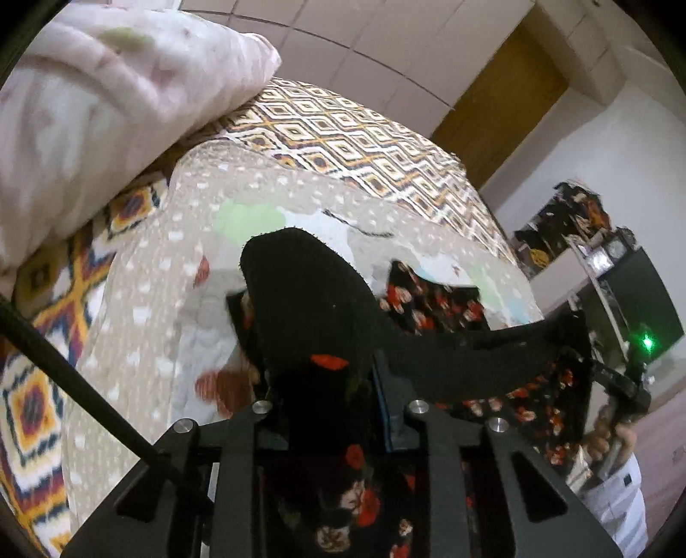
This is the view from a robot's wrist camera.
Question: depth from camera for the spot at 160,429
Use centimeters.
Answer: around 13.4 cm

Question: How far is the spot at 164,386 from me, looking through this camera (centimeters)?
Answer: around 15.4 cm

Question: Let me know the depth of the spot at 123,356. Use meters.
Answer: around 0.146 m

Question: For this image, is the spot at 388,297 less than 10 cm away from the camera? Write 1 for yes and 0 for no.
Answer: 0

